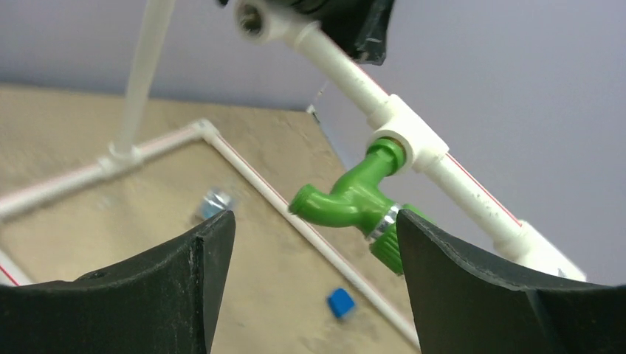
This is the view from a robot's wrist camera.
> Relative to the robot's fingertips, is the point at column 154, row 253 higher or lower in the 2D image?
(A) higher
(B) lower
B
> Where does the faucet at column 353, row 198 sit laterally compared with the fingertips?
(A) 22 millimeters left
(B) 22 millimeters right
B
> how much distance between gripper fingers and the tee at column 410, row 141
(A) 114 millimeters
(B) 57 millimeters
A
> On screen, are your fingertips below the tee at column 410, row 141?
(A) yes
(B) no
A
